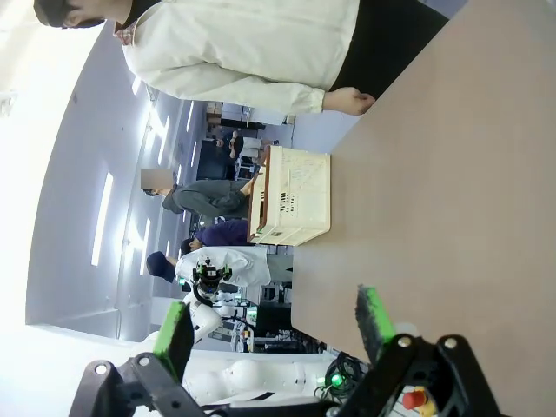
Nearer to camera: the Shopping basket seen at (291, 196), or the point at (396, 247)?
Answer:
point at (396, 247)
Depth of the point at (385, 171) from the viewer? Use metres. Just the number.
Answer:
0.634
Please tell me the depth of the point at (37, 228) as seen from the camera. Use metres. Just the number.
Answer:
1.839
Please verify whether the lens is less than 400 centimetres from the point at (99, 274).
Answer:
Yes
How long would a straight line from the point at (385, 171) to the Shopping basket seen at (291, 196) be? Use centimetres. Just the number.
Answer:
33.6
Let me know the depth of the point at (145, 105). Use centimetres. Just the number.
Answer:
397.6
